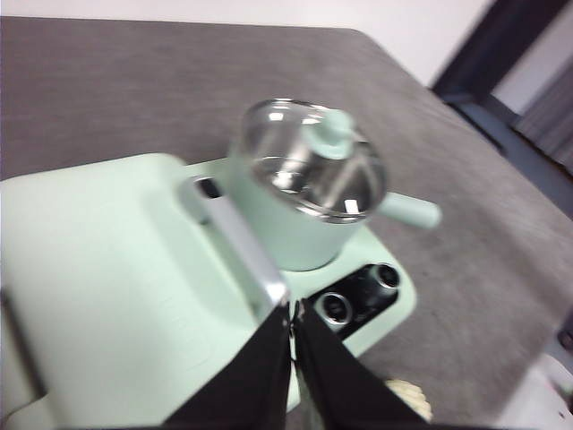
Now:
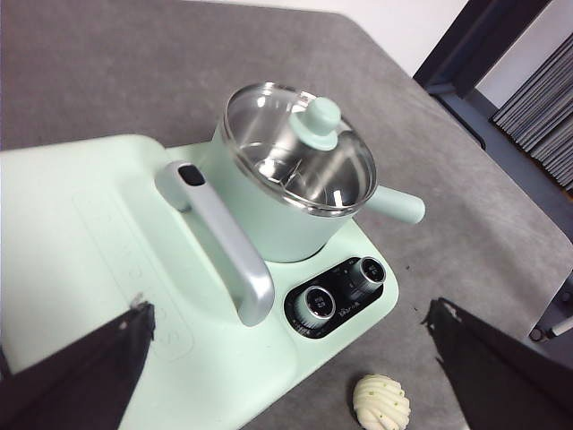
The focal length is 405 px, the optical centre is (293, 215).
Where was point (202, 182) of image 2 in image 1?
[220, 195]
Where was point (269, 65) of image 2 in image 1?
[284, 82]
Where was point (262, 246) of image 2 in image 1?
[278, 255]
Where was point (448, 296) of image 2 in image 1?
[468, 301]
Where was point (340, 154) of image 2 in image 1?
[353, 164]
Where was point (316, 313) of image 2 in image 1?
[332, 318]
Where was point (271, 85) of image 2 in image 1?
[285, 100]
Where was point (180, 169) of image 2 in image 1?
[199, 184]
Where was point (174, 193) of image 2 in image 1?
[193, 206]
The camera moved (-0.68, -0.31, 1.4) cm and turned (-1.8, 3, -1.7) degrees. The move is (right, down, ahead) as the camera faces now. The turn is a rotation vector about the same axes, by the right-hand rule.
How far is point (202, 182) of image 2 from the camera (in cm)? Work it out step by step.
Same point in image 1: (220, 195)
Lens distortion: small
With the camera's turn undone = (220, 195) rotated by (1.8, -3, 1.7) degrees = (199, 179)
Disparity in x = 199 - 202 = -3 px, too small to triangulate
Depth ≈ 31.2 cm
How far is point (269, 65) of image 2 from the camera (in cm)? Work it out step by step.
Same point in image 1: (284, 82)
Lens distortion: small
With the camera's turn undone = (284, 82) rotated by (1.8, -3, 1.7) degrees = (267, 67)
Disparity in x = 267 - 269 = -2 px, too small to triangulate
Depth ≈ 72.1 cm
